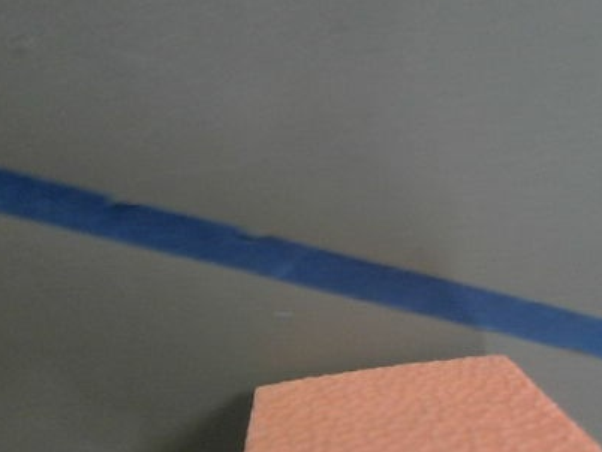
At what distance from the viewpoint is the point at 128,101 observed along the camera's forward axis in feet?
0.545

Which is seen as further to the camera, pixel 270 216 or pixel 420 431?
pixel 270 216

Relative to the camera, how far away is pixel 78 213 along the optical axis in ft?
0.554

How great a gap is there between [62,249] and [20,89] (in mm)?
38

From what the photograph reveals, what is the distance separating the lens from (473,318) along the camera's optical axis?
172mm

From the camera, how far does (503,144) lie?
0.551 feet

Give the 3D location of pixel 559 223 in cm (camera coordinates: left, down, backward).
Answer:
(-6.5, 0.0, -17.0)

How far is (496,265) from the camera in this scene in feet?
0.561

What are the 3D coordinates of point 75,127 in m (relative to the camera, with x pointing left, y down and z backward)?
(0.052, -0.023, -0.167)

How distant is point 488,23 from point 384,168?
0.143 ft

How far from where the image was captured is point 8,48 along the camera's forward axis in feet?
0.540

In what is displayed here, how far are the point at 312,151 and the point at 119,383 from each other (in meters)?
0.072

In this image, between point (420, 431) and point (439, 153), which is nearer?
point (420, 431)

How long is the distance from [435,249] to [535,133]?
0.038m

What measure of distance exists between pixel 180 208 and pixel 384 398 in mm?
66

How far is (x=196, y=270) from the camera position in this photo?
17.0 cm

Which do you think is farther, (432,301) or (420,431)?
(432,301)

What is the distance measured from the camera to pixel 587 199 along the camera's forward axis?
0.556 feet

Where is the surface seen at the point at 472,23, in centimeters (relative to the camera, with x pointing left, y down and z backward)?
(-4.2, -4.9, -16.5)

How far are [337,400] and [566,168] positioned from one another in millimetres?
81

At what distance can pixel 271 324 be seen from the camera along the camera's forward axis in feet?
0.564
